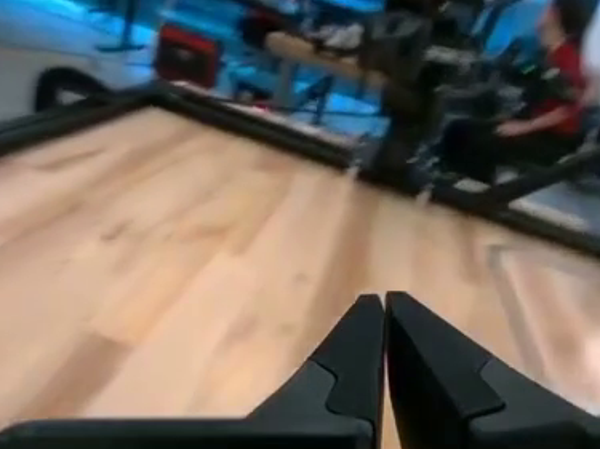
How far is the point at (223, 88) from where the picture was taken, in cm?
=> ~355.0 cm
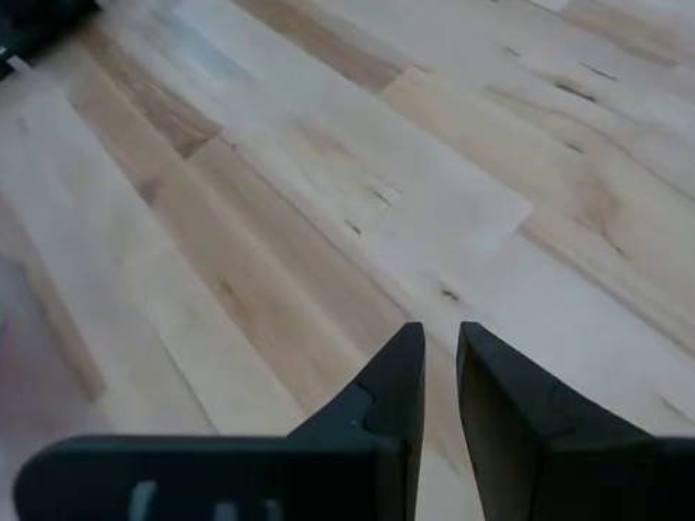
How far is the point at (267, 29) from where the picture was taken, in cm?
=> ~42.5 cm
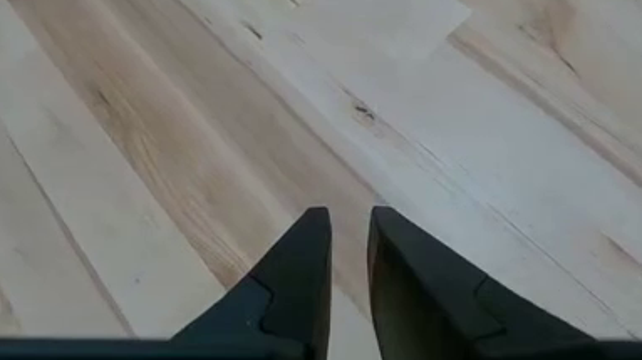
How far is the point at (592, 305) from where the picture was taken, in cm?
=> ~21.2 cm
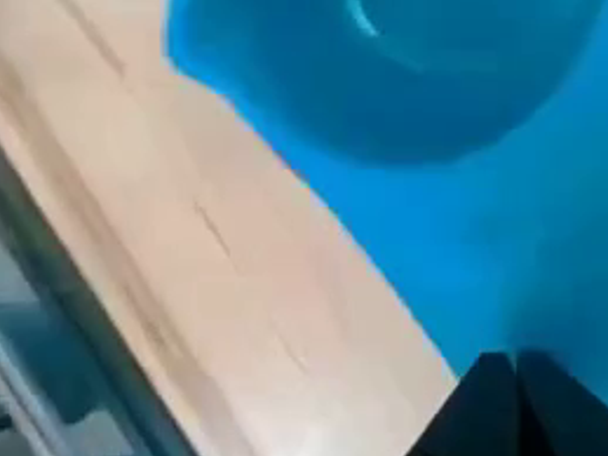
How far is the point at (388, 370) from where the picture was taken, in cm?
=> ~19.7 cm
